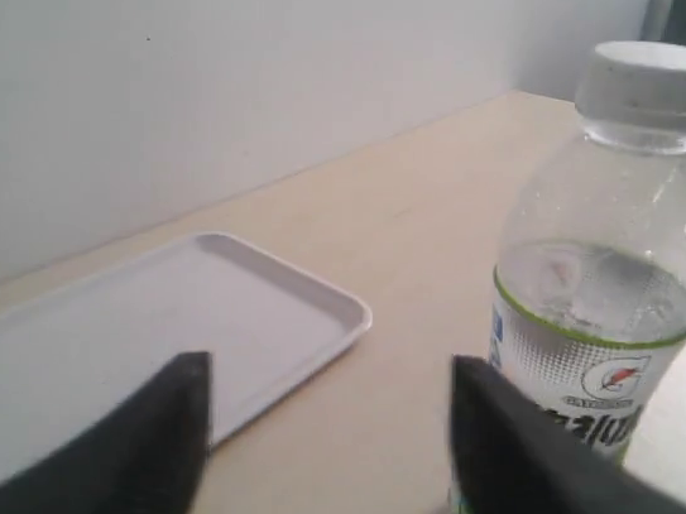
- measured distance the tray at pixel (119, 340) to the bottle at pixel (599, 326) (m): 0.310
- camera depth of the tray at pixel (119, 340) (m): 0.409
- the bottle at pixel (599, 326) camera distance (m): 0.200
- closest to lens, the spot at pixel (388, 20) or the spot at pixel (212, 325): spot at pixel (212, 325)
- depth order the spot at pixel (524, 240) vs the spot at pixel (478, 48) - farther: spot at pixel (478, 48)
